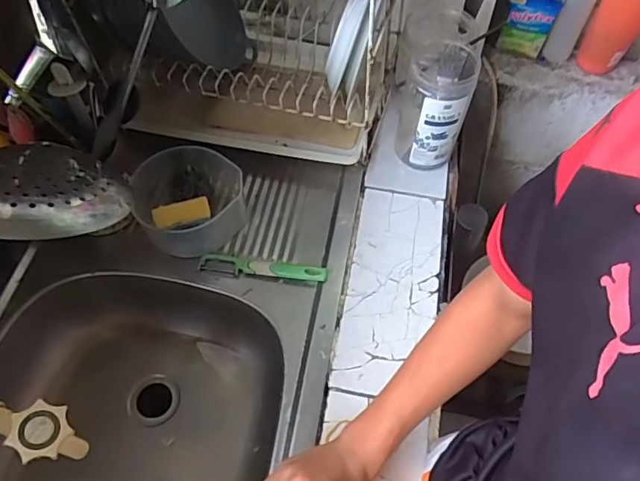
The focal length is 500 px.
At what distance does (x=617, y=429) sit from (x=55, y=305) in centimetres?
68.1

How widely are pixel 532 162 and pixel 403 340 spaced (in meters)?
0.621

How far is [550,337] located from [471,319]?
17.0cm

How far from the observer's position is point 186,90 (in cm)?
75.2

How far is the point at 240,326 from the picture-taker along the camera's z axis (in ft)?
2.265

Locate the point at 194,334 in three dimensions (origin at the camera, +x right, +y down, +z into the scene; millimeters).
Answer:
(-184, 138, 738)

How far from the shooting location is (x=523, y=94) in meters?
0.918

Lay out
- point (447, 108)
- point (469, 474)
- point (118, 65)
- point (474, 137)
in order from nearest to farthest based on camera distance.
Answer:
point (469, 474)
point (447, 108)
point (118, 65)
point (474, 137)

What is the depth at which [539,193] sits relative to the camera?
33.3 cm

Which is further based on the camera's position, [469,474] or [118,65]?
[118,65]

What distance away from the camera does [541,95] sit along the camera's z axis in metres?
0.914

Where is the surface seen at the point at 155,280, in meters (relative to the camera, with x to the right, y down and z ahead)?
(-0.227, 0.055, 0.695)

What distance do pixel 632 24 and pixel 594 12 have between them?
6.5 cm

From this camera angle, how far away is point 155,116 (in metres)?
0.767

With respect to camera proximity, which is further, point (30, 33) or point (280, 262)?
point (30, 33)

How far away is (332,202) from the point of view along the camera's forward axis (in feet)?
2.435

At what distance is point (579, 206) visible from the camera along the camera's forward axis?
261mm

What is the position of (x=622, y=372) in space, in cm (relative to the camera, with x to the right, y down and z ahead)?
(13.2, 5.7, 21.9)

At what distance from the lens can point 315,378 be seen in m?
0.596

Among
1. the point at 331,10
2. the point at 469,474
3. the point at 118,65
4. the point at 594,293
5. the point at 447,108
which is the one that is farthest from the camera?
the point at 331,10

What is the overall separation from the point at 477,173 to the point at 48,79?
81.8 centimetres

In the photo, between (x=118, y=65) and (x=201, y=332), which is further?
(x=118, y=65)

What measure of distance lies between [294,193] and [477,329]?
1.258 feet
